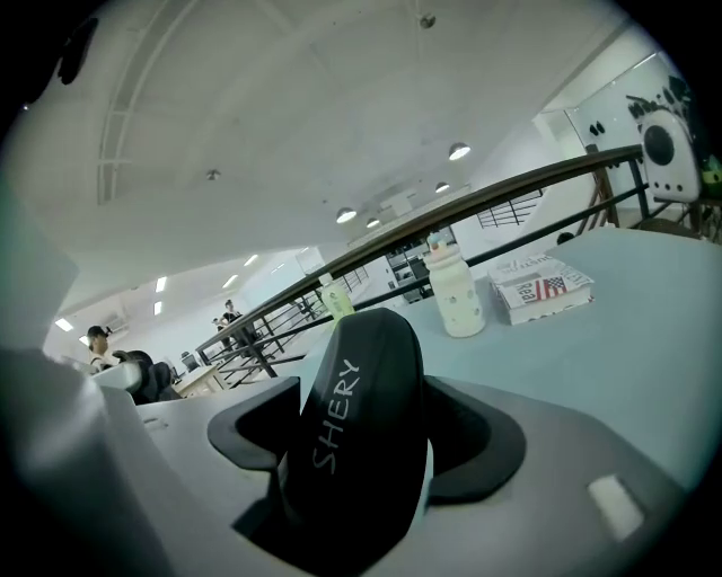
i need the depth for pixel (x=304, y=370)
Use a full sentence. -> Looking through the camera, pixel (x=304, y=370) is about 49.3cm away.
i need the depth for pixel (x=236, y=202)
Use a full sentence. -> Looking through the camera, pixel (x=236, y=202) is about 271.8cm away.
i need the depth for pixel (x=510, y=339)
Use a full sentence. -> Looking through the camera, pixel (x=510, y=339) is about 22.3cm away.
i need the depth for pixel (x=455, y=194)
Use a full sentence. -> Looking through the camera, pixel (x=455, y=194) is about 579.3cm away.
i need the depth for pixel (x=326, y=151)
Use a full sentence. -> Looking through the camera, pixel (x=326, y=151) is about 297.8cm away.
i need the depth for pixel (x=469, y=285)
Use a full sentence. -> Looking through the camera, pixel (x=469, y=285) is about 26.3cm away.
